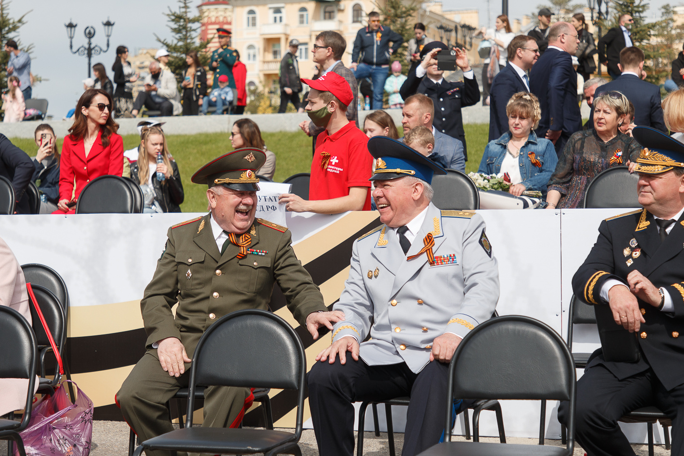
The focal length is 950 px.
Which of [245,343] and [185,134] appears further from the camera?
[185,134]

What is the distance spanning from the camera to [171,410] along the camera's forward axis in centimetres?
550

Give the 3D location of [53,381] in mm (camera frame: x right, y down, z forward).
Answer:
(-1523, 811, 4953)

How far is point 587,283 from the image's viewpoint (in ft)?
13.7

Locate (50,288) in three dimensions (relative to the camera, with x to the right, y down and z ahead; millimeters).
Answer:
(-1849, 381, 5979)

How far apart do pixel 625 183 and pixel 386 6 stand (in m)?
24.1

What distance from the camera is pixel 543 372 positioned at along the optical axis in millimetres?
3834

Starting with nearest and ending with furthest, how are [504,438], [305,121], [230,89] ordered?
[504,438] < [305,121] < [230,89]

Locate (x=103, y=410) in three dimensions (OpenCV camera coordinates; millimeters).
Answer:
(-1563, 1191, 6145)

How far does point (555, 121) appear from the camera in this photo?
8718mm

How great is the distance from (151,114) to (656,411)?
17.2 meters

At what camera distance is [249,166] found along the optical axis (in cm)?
481

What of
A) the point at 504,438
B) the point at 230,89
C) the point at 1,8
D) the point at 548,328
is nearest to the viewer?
the point at 548,328

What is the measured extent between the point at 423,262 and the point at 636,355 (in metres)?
1.02

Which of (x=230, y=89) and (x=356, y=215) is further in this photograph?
(x=230, y=89)

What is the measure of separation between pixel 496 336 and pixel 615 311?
0.52m

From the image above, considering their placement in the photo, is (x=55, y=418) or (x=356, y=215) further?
(x=356, y=215)

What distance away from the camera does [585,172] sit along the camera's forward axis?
268 inches

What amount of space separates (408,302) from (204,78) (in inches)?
577

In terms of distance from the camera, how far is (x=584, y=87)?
1125cm

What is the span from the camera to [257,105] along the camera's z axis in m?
32.1

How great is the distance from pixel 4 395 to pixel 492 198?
326cm

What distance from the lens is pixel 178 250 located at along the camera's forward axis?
4.89 m
